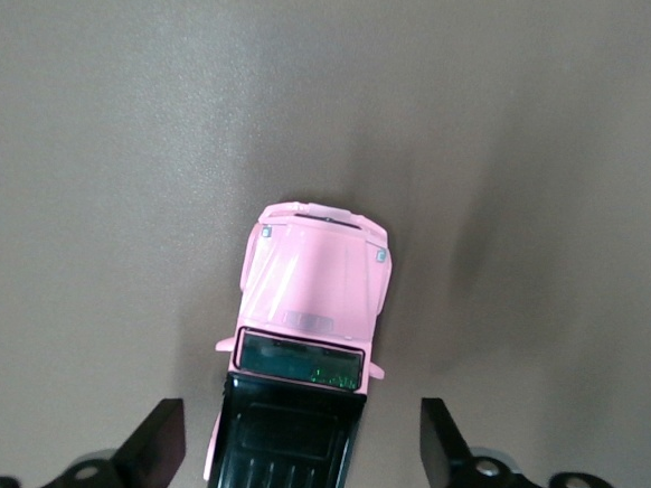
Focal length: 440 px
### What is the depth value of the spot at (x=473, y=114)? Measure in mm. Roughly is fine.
167

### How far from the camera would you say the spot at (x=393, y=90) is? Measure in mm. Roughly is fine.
165

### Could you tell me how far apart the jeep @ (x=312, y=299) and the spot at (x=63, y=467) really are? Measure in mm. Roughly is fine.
141

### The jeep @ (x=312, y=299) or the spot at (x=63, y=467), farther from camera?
spot at (x=63, y=467)

